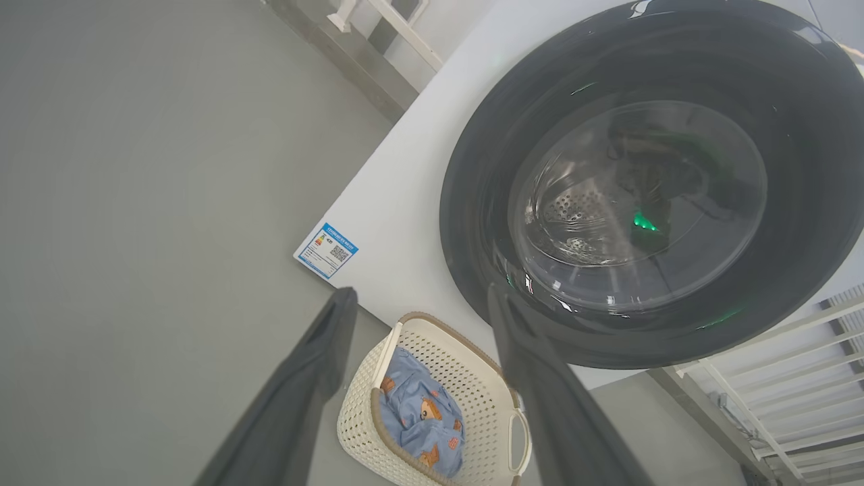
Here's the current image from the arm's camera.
Width across the blue label sticker, please. Use centimetres.

6.2 centimeters

What depth would a depth sensor at the camera report for the light blue bear-print garment? Use centimetres.

48.8 centimeters

Find the distance between the light blue bear-print garment at (421, 414) and the blue label sticker at (328, 250). Use centimetres.

28.2 centimeters

